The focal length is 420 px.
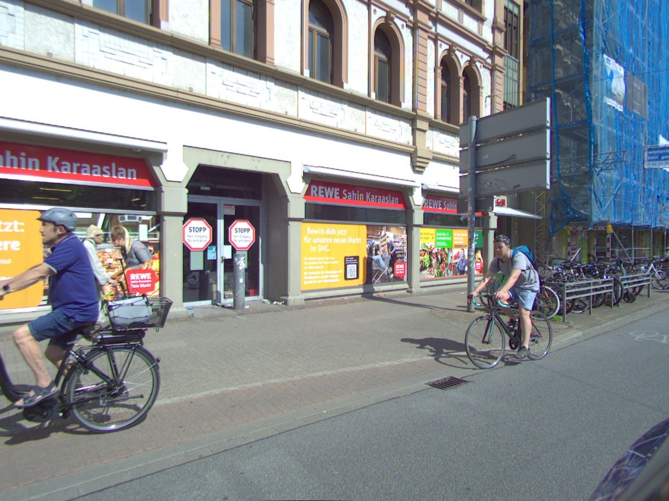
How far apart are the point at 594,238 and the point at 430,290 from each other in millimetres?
14984

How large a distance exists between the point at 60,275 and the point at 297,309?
20.9ft

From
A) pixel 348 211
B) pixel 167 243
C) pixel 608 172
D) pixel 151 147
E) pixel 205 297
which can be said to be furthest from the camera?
pixel 608 172

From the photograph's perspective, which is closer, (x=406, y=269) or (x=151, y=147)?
(x=151, y=147)

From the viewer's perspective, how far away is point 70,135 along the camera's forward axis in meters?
6.33

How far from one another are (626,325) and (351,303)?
570 cm

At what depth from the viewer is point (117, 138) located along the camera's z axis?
22.3 feet

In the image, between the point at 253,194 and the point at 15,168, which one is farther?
the point at 253,194

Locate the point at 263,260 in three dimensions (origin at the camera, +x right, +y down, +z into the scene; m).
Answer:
(-1.77, 0.24, 10.21)

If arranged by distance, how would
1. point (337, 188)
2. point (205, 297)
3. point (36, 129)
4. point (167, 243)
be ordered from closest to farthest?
1. point (36, 129)
2. point (167, 243)
3. point (205, 297)
4. point (337, 188)

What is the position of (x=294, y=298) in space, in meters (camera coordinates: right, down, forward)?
(-0.93, 1.08, 9.63)

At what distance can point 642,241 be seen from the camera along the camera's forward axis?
29.7m

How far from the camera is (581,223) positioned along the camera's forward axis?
1897cm

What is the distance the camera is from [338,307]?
31.5 ft

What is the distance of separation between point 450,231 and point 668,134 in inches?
781

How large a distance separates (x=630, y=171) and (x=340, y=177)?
1723 cm

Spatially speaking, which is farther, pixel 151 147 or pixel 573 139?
pixel 573 139

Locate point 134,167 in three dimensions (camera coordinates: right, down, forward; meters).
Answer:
(-3.70, -1.48, 7.42)

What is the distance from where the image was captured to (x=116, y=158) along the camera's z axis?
722 centimetres

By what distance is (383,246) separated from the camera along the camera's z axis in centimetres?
1213

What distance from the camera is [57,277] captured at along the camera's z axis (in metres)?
2.87

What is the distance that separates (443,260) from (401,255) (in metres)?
2.21

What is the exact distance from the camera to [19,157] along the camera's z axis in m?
6.24
